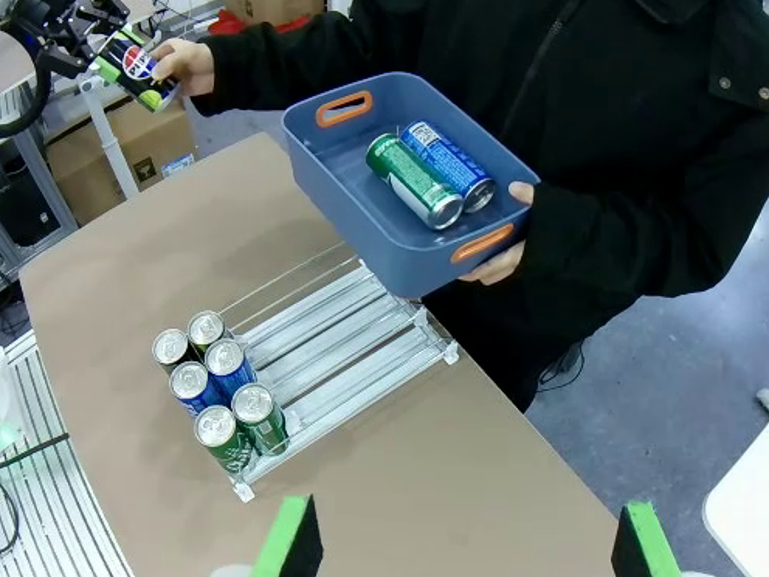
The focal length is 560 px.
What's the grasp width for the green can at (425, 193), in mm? Looks like 48 mm.
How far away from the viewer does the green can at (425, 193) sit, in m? Its depth is about 0.607 m.
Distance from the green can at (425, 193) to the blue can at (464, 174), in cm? ~5.5 cm
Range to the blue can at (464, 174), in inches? Around 24.5 in.
